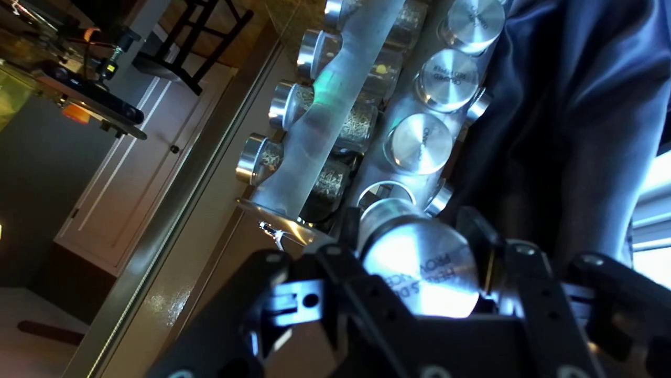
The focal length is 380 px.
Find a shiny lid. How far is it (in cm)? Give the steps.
Location: (418, 143)
Opposite edges: (392, 130), (448, 157)
Size in pixels = sqrt((448 - 392)^2 + (157 - 130)^2) = 62 px
Physical size: about 4.6 cm
Depth = focal length * physical size / size in pixels = 380 * 4.6 / 62 = 28.2 cm
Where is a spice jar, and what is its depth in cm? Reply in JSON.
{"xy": [294, 95], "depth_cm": 33.2}
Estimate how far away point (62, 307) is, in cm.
319.7
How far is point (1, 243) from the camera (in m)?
2.927
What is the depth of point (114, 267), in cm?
335.2
